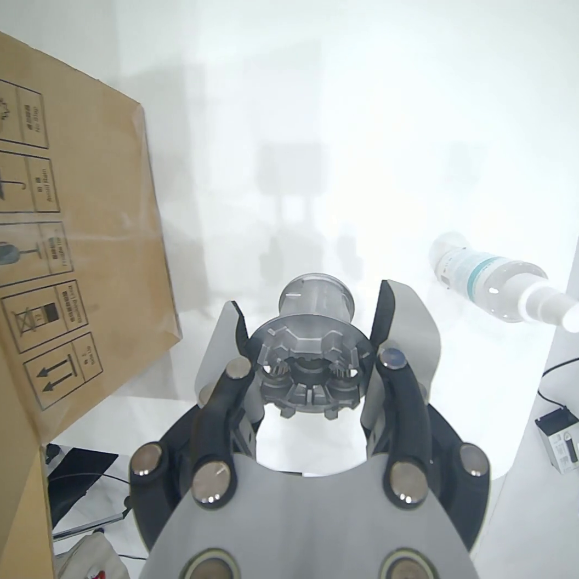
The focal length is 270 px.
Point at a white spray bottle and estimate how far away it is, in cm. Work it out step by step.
Location: (495, 285)
Opposite edges: (495, 317), (517, 260)
Size in pixels = √((517 - 495)² + (317 - 260)²) = 61 px
Physical size ≈ 4.1 cm
Depth = focal length · physical size / size in pixels = 270 · 4.1 / 61 = 18.1 cm
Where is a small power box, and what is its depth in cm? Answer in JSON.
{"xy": [564, 440], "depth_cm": 86.5}
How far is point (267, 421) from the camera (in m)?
0.32
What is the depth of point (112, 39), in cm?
22.1
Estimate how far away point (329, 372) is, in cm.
10.8
